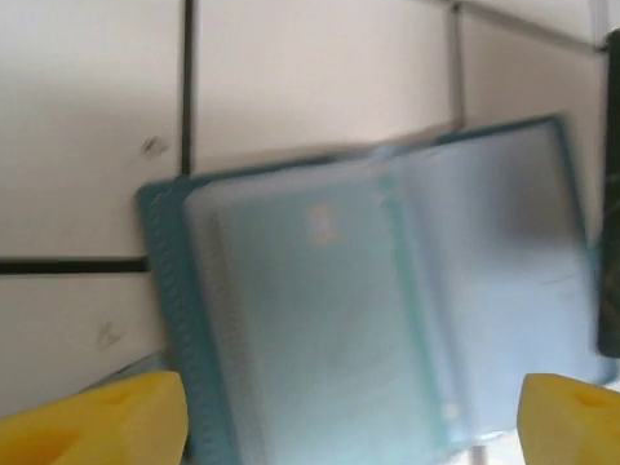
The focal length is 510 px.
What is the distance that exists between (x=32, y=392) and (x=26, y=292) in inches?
0.85

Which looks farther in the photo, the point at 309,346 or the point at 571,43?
the point at 571,43

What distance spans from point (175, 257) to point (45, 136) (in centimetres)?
4.1

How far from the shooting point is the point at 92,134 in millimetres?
126

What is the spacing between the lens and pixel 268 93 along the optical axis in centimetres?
14.9

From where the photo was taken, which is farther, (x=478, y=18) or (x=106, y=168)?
(x=478, y=18)

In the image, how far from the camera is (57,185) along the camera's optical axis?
12.2 cm

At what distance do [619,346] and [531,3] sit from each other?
0.154 metres

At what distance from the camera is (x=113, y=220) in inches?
4.99

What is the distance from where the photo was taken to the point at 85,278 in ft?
0.404

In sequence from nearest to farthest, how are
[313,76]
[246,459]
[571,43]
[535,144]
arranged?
[246,459] < [313,76] < [535,144] < [571,43]

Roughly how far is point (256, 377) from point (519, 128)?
0.454 feet

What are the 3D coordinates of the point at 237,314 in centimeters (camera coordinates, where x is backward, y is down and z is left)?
(-12.9, 2.0, 1.8)

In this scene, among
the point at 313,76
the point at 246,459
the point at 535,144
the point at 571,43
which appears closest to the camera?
the point at 246,459

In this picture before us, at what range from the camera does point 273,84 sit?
15.0cm

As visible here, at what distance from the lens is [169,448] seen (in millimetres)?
92

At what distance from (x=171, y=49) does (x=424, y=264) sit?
0.095 m

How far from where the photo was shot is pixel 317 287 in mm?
138

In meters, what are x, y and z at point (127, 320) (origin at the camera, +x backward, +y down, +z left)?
(-0.126, 0.021, 0.044)

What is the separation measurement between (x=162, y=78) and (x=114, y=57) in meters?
0.012

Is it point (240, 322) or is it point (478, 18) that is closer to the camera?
point (240, 322)

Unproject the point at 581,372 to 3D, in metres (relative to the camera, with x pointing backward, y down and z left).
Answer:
(-0.185, 0.052, -0.101)

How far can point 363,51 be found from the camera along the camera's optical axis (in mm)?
166
